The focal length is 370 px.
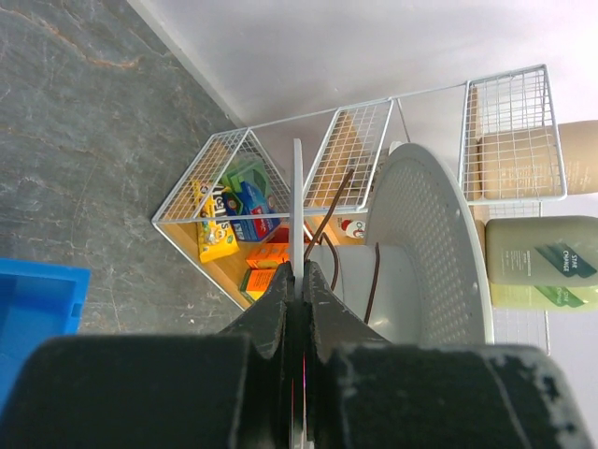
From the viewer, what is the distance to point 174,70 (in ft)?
1.840

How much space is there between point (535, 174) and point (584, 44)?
0.250 meters

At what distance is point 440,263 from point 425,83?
0.478 meters

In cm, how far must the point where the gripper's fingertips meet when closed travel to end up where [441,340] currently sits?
6.6

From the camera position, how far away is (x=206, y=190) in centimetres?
55.6

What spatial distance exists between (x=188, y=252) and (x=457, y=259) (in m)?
0.487

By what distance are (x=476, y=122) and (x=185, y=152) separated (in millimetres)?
416

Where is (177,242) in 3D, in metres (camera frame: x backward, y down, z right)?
(-0.547, 0.026, -0.190)

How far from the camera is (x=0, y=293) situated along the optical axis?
1.175 feet

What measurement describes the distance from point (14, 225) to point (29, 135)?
9.9cm

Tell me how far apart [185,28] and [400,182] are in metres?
0.497

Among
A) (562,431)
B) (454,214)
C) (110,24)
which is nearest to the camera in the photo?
(562,431)

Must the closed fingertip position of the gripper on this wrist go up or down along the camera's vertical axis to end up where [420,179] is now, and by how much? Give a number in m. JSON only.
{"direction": "up", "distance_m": 0.042}

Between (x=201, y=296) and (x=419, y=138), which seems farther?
(x=419, y=138)

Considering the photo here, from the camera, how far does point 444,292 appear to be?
0.494 feet

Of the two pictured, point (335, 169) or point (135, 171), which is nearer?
point (335, 169)

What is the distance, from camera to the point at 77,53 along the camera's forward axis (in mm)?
436

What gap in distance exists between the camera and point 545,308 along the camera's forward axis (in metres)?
0.482

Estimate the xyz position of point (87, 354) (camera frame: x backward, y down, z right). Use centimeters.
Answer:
(-3.3, 1.2, -2.0)

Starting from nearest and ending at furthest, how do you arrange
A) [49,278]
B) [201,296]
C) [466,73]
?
[49,278]
[466,73]
[201,296]

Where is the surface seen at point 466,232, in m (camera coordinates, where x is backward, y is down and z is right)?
(-0.133, 0.003, 0.059)

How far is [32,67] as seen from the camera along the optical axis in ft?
1.295

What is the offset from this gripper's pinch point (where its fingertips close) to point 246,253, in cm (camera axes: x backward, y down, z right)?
(-52.5, 3.3, -10.5)

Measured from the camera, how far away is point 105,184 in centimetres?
46.2

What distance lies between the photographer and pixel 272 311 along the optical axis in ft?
0.311

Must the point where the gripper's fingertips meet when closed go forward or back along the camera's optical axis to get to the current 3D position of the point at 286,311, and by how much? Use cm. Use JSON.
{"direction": "back", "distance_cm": 5.3}
